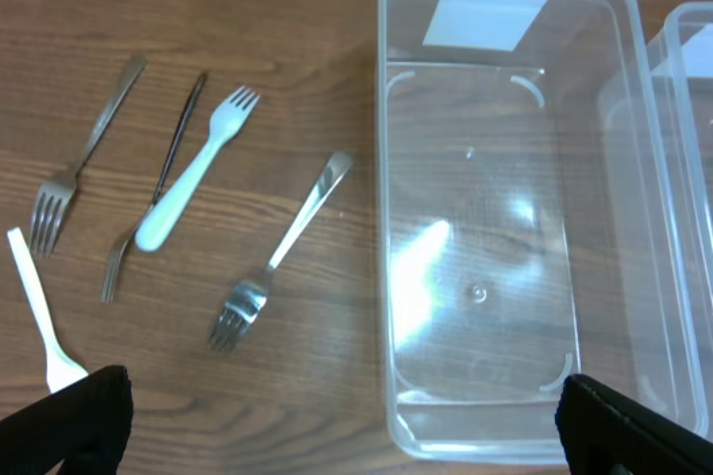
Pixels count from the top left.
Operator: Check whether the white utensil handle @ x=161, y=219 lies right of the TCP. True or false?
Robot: False.
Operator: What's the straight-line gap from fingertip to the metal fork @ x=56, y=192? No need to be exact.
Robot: Around 33cm.
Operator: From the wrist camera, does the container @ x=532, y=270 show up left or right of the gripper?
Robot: Right.
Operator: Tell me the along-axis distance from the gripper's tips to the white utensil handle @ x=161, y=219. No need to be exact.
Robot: Around 24cm.
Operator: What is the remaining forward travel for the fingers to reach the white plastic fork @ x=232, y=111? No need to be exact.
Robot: Around 30cm.
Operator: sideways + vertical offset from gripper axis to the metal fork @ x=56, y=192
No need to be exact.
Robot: 22cm left, 5cm down.
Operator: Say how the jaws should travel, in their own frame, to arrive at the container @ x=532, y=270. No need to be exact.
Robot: 15cm right, 11cm down, 24cm forward.
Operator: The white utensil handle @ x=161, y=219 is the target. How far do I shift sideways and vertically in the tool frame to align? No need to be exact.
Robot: 14cm left, 7cm down.
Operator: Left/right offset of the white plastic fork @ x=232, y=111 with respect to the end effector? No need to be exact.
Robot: 9cm left.
